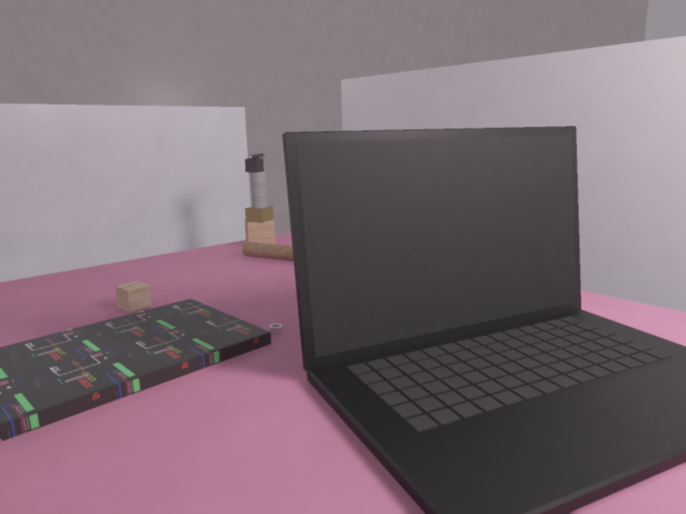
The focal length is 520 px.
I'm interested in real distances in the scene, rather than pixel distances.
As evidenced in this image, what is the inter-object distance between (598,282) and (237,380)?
0.606m

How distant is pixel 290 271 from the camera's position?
2.633 feet

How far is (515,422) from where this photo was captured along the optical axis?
35.9 cm

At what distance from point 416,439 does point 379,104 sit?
0.862m

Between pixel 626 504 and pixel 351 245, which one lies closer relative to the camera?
pixel 626 504

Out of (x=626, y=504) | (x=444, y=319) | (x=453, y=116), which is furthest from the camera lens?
(x=453, y=116)

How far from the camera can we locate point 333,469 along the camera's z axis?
0.333m

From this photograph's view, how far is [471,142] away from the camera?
50.2cm

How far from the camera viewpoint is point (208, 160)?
3.906 ft

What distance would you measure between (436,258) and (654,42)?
18.93 inches

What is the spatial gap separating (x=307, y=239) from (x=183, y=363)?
0.158 metres

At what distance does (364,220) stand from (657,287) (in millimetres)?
522

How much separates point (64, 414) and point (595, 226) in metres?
0.737

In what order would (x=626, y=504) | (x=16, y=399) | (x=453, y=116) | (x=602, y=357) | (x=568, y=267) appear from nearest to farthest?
1. (x=626, y=504)
2. (x=16, y=399)
3. (x=602, y=357)
4. (x=568, y=267)
5. (x=453, y=116)

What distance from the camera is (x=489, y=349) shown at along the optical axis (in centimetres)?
47.5

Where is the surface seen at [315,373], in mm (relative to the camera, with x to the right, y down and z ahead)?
(-23, 97, 439)

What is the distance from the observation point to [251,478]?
1.069 feet

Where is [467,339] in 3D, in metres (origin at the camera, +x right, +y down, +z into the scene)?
(0.119, 0.079, 0.499)

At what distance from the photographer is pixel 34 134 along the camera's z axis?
3.135 ft

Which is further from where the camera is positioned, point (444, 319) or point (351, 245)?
point (444, 319)

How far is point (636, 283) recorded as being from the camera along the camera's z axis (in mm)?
768

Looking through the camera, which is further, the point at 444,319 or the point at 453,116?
the point at 453,116

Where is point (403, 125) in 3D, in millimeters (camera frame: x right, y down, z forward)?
(121, -263, 1048)
